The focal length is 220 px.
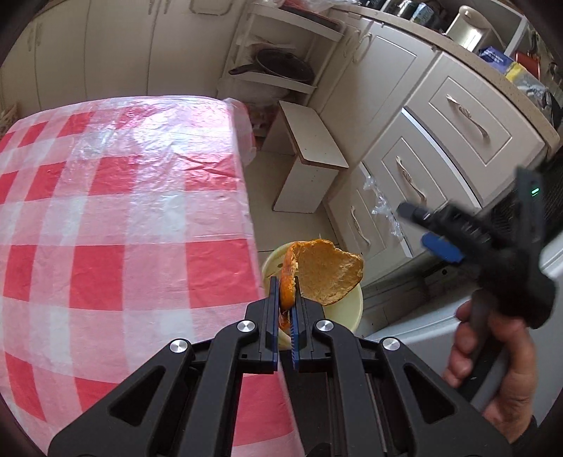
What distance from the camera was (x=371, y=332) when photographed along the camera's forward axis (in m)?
0.656

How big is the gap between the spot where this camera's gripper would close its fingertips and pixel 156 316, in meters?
0.096

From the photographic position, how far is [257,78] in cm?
67.4

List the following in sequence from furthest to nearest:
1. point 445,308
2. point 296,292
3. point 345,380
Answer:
point 445,308 → point 296,292 → point 345,380

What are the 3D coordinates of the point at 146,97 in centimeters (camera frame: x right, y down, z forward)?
(-21.5, -21.0, 25.2)

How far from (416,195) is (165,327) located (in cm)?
53.8

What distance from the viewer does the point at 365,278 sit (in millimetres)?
615

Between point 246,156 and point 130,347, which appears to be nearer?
point 130,347

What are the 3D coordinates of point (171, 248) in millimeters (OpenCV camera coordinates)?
(-90, 17, 163)

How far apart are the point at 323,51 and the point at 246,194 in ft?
2.879

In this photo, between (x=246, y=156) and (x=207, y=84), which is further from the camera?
(x=207, y=84)

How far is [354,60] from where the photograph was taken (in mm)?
560

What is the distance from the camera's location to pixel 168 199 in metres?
0.185

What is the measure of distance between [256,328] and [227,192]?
0.531ft

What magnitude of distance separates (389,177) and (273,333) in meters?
0.563

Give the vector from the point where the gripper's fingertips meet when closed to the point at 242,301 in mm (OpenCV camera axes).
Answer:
(-29, 22, 30)

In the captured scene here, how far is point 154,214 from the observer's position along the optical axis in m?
0.172

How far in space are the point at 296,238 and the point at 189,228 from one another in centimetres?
58.9

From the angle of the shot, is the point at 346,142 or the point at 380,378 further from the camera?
the point at 346,142

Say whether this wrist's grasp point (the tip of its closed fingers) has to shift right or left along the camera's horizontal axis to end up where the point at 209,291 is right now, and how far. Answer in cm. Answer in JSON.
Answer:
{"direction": "left", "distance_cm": 5.4}

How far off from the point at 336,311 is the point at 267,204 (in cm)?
46.2

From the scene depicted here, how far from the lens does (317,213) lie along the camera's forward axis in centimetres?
84.3

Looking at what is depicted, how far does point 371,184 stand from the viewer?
568mm

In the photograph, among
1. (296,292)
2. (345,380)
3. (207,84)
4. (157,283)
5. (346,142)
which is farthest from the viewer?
(207,84)

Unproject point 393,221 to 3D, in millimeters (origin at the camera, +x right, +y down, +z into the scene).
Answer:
(294, -16, 509)

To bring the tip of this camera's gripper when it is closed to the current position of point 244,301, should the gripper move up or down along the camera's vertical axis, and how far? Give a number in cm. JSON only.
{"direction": "down", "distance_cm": 2.2}

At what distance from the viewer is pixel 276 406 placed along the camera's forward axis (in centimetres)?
11.9
